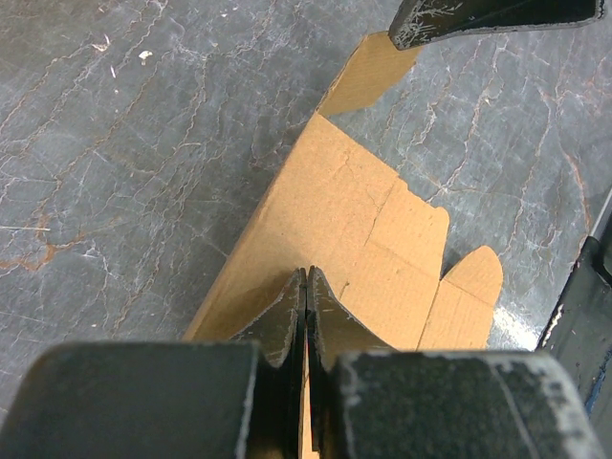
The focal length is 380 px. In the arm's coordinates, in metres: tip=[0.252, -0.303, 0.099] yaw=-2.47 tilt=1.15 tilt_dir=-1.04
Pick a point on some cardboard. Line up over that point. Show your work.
Cardboard: at (337, 210)
Going straight down, the gripper lands at: (265, 297)
Offset right in the picture ~ 0.014 m
Offset up in the picture ~ 0.029 m
Picture right, in the arm's axes = (cos(yaw), sin(yaw)) = (cos(-2.47), sin(-2.47)) = (-0.783, -0.622)
Picture up, in the arm's axes = (-sin(yaw), cos(yaw)) = (0.622, -0.783)
Move = offset right * picture right + offset up * picture up = 0.014 * (-0.783, -0.622) + 0.029 * (0.622, -0.783) = (0.007, -0.031) m
Goal = tip + move = (0.252, -0.303) + (0.007, -0.031) = (0.259, -0.334) m
Length of the move = sqrt(0.007**2 + (-0.031)**2) = 0.032 m
Lined up to begin with (within 0.02 m)? 0.032 >= 0.02, so no
